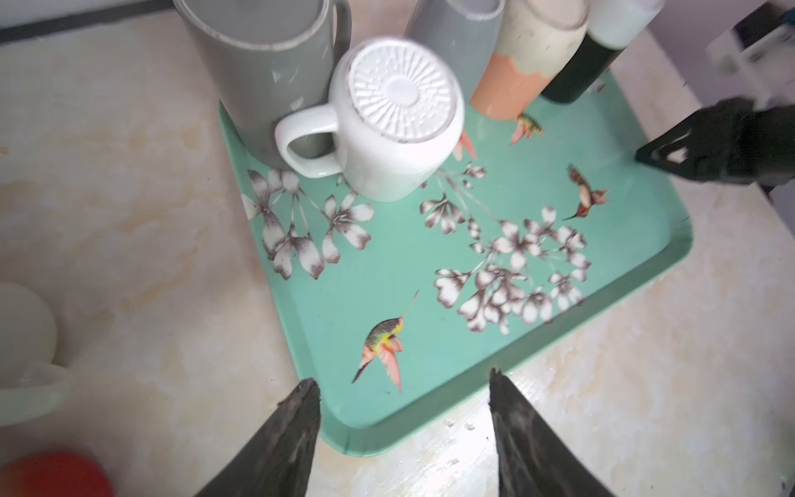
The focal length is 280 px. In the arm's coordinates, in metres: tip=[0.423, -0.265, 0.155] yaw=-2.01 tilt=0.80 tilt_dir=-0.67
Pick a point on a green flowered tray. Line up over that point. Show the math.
Green flowered tray: pixel (388, 266)
Spot straight below the gripper: (361, 358)
Offset right in the image: about 0.020 m
Offset up in the image: about 0.069 m
Image right, in the arm's axes = (cos(yaw), sin(yaw)) = (cos(-2.01), sin(-2.01)) = (-0.425, -0.905)
Image up, in the arm's axes = (-sin(yaw), cos(yaw)) = (0.905, -0.425)
Move = offset right * image right + offset up * image up = 0.020 * (-0.425, -0.905) + 0.069 * (0.905, -0.425) = (0.054, -0.047) m
Goal = tip + move = (0.423, -0.265) + (0.054, -0.047) = (0.477, -0.312) m
Length of the move = sqrt(0.054^2 + (-0.047)^2) = 0.072 m
Lined up before the move (within 0.02 m)? 0.072 >= 0.02, so no
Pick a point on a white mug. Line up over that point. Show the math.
White mug: pixel (396, 129)
Spot straight below the gripper: (361, 358)
Offset right in the image: about 0.007 m
Offset up in the image: about 0.131 m
Image right, in the arm's axes = (cos(yaw), sin(yaw)) = (cos(-2.01), sin(-2.01)) = (-0.425, -0.905)
Image up, in the arm's axes = (-sin(yaw), cos(yaw)) = (0.905, -0.425)
Move = offset right * image right + offset up * image up = 0.007 * (-0.425, -0.905) + 0.131 * (0.905, -0.425) = (0.116, -0.062) m
Goal = tip + move = (0.423, -0.265) + (0.116, -0.062) = (0.539, -0.327) m
Length of the move = sqrt(0.116^2 + (-0.062)^2) = 0.132 m
Lined up before the move (within 0.02 m)? 0.132 >= 0.02, so no
